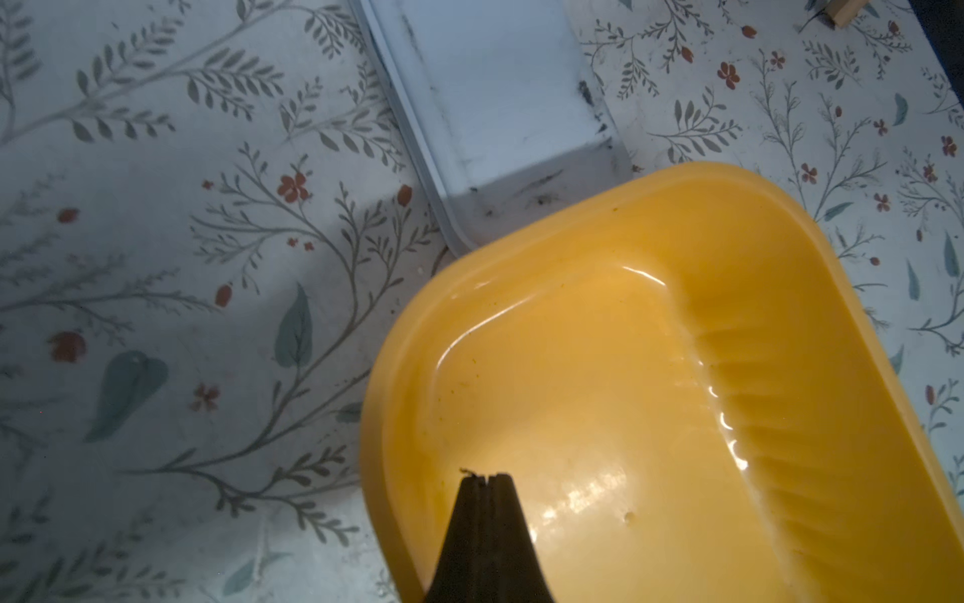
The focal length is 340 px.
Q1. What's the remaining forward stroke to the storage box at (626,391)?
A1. Around 6.0 centimeters forward.

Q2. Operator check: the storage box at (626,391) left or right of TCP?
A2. I'd say right.

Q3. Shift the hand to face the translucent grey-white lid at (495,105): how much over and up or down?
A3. 0.6 centimeters right and 9.3 centimeters up, then it's aligned.

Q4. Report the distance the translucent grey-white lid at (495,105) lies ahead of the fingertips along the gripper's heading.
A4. 9.8 centimeters more.

